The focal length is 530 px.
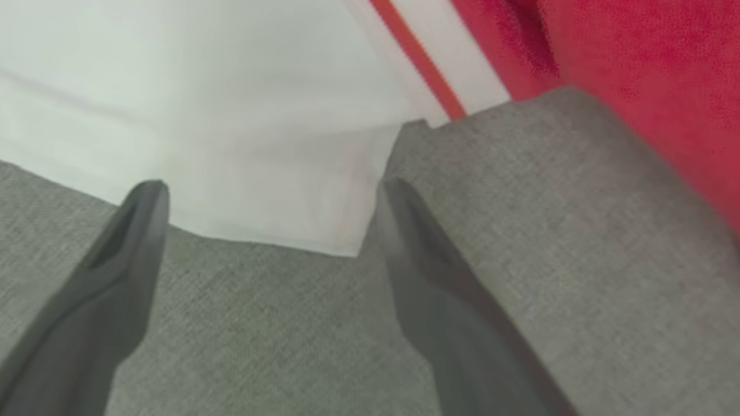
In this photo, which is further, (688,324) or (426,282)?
(688,324)

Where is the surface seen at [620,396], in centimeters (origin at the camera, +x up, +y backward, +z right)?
(-4.7, -14.7, 6.3)

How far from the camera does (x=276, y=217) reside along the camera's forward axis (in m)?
0.13

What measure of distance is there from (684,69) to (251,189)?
0.09m

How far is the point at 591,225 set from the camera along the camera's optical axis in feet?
0.46

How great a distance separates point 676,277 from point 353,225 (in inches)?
3.26

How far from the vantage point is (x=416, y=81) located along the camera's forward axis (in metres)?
0.12

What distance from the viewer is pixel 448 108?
4.94 inches

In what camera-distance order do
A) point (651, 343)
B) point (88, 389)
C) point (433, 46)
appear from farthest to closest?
point (651, 343) > point (433, 46) > point (88, 389)

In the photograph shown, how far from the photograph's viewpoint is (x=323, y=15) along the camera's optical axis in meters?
0.13

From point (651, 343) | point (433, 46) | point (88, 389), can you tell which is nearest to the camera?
point (88, 389)

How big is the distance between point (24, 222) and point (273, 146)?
72 mm

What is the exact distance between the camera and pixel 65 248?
13.2 cm

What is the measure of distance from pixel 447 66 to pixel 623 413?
0.10 m

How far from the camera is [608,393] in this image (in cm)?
14.7

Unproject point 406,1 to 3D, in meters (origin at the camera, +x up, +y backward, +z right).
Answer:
(0.046, -0.115, 0.008)

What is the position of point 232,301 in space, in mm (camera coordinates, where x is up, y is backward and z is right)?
(-24, -136, -36)

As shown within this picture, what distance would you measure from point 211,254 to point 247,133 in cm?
3.3

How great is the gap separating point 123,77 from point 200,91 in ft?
0.07

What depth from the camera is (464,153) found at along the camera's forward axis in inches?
5.37

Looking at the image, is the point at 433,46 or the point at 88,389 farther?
the point at 433,46

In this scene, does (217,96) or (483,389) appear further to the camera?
(217,96)

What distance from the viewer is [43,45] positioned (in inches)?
4.94
